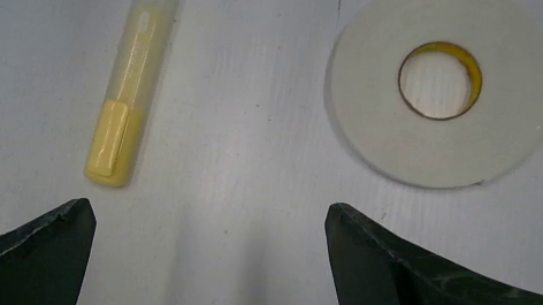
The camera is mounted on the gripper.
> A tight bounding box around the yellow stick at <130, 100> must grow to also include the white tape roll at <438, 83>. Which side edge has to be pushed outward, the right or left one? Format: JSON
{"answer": "right"}
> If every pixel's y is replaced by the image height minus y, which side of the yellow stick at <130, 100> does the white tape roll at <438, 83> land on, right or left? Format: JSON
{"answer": "right"}
